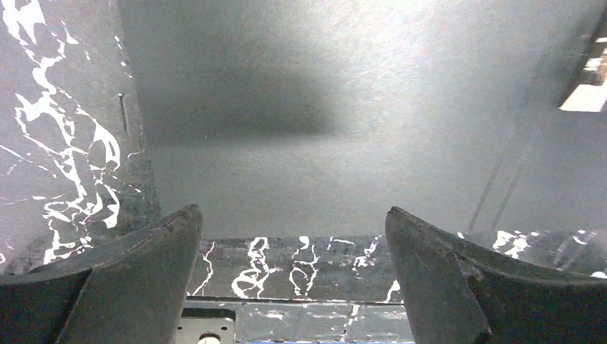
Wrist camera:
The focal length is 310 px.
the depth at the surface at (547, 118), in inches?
7.9 in

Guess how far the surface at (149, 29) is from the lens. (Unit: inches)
6.1 in

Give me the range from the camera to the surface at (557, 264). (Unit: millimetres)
286 mm

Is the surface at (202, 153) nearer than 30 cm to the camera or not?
yep

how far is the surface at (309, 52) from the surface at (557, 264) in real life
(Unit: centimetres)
30.5 cm

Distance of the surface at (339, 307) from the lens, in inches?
11.6 in

